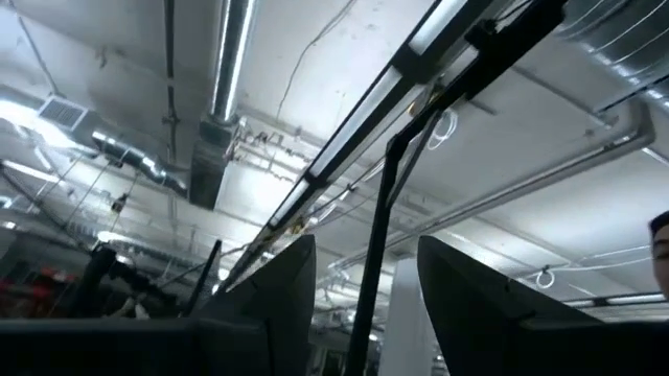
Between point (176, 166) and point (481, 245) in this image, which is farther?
point (176, 166)

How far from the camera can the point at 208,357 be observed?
0.04 metres

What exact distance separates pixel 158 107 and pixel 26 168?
1.92m

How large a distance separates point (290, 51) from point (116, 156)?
5.449 feet

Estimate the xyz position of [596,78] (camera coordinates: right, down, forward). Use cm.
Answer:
(86.6, -37.6, 111.9)

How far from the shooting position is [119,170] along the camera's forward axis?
2.70 meters

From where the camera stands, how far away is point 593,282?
2.22 meters

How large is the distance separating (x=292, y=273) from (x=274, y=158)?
1943 millimetres

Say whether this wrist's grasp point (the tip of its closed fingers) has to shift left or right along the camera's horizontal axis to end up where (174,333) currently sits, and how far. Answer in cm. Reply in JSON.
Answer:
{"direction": "left", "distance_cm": 2.7}

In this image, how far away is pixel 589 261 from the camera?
80.78 inches

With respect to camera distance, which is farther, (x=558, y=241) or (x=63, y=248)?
(x=63, y=248)

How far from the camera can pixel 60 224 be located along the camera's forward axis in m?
3.72

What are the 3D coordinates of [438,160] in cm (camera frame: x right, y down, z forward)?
(47.9, -14.6, 160.4)

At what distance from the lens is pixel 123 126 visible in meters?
2.19

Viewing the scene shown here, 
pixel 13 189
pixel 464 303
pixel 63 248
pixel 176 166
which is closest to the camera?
pixel 464 303

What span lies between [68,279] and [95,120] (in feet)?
7.95

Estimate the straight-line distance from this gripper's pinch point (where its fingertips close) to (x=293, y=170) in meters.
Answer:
1.92

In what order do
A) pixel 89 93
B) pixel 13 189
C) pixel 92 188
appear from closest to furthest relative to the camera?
pixel 89 93 → pixel 92 188 → pixel 13 189

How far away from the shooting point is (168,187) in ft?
8.43

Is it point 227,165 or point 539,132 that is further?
point 227,165

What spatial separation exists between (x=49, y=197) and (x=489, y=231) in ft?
13.09

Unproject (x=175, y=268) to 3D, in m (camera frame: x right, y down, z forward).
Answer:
(-1.840, 0.884, 3.819)

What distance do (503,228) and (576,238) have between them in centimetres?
40.3

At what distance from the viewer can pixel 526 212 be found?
1.85 m

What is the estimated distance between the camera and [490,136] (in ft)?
4.67

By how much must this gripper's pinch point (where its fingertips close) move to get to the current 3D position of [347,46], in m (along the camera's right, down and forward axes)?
(0.029, -0.569, 1.172)

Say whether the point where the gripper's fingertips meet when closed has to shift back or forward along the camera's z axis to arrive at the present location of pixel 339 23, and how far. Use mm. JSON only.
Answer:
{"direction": "forward", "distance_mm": 1109}
